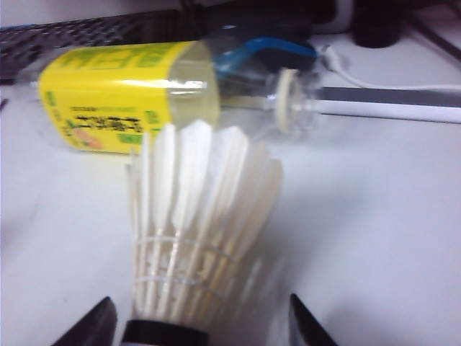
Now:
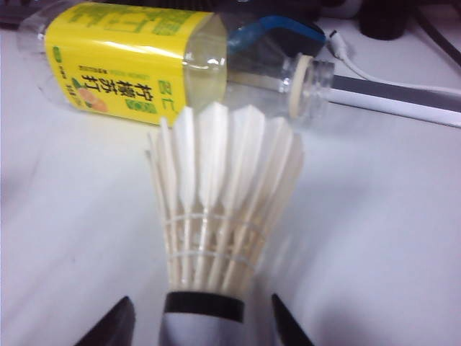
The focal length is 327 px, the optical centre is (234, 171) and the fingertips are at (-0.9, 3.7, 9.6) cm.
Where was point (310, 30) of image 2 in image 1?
[299, 47]
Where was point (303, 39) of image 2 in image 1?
[292, 56]
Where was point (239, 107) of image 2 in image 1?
[221, 128]
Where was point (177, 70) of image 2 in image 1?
[162, 99]
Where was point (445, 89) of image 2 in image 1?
[447, 87]
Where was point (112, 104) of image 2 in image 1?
[105, 141]
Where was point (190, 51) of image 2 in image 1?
[172, 79]
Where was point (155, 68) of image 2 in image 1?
[142, 100]
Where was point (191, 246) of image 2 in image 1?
[159, 270]
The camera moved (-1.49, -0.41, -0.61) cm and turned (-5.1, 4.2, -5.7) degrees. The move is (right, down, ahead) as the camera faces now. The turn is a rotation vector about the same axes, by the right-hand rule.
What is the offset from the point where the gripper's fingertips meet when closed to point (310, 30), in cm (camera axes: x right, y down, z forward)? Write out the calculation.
Match in image 1: (299, 47)
Lens distortion: small
Without the rotation = (299, 47) rotated by (5.1, -4.2, 5.7) degrees = (290, 21)
Parallax in x = 290 - 310 = -20 px
Pixels from centre = 290 - 234 = 56 px
Depth = (focal length * move right - pixels from centre * move ahead) / parallax = (327 * (-1.49) - 56 * (-0.61)) / (-20) = (-487.23 - (-34.16)) / (-20) = -453.07 / (-20) = 22.7 cm
Right of the camera = (x - centre x) * depth / focal length = (310 - 234) * 22.7 / 327 = 5.3 cm
Down from the camera = (y - centre y) * depth / focal length = (30 - 171) * 22.7 / 327 = -9.8 cm
From the fingertips = (right, down, depth) - fingertips = (5.3, -9.8, 22.7) - (-0.9, 3.7, 9.6) = (6.2, -13.5, 13.1) cm
Between the fingers? no
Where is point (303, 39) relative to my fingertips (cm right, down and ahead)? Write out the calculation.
Match in image 1: (292, 56)
Lens distortion: small
Without the rotation = (292, 56) rotated by (5.1, -4.2, 5.7) degrees = (282, 29)
Parallax in x = 282 - 303 = -21 px
Pixels from centre = 282 - 234 = 48 px
Depth = (focal length * move right - pixels from centre * move ahead) / parallax = (327 * (-1.49) - 48 * (-0.61)) / (-21) = (-487.23 - (-29.28)) / (-21) = -457.95 / (-21) = 21.8 cm
Right of the camera = (x - centre x) * depth / focal length = (303 - 234) * 21.8 / 327 = 4.6 cm
Down from the camera = (y - centre y) * depth / focal length = (39 - 171) * 21.8 / 327 = -8.8 cm
From the fingertips = (right, down, depth) - fingertips = (4.6, -8.8, 21.8) - (-0.9, 3.7, 9.6) = (5.5, -12.5, 12.2) cm
Between the fingers? no
